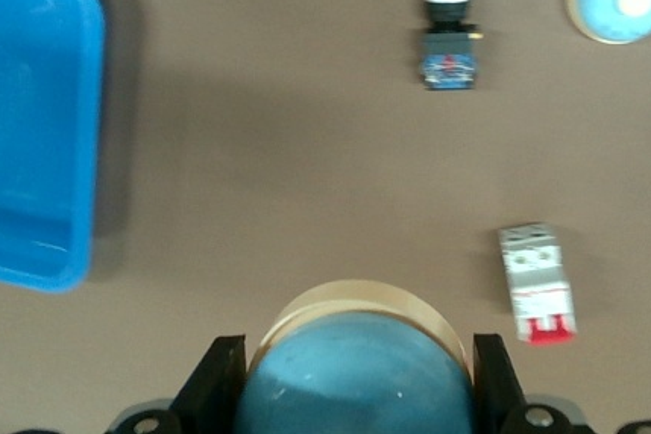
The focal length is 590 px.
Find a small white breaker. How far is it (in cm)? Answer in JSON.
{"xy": [536, 283], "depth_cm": 41.1}
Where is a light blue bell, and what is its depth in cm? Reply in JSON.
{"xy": [357, 424], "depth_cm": 12.3}
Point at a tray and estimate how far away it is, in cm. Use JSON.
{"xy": [82, 82], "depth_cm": 41.9}
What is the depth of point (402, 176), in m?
0.456
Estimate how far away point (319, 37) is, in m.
0.427
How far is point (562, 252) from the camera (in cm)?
46.5
